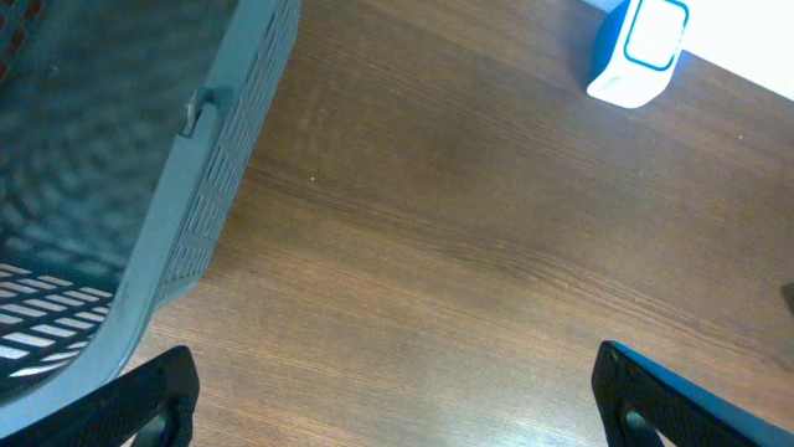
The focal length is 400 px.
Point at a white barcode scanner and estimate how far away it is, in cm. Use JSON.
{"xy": [640, 32], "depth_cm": 51.2}
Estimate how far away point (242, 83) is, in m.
0.217
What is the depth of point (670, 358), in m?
0.547
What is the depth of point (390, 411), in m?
0.463
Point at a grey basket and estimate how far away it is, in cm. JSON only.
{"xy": [122, 167], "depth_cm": 43.0}
